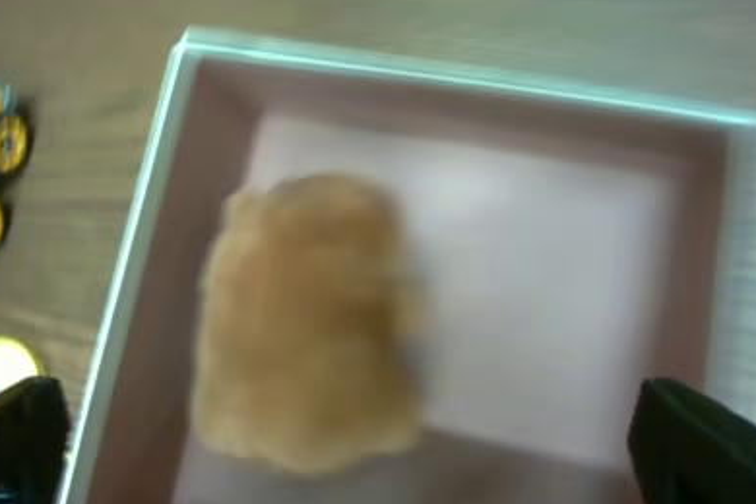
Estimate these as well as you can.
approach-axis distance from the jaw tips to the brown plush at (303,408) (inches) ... 3.6
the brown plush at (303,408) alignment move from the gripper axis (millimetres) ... left by 13 and down by 87
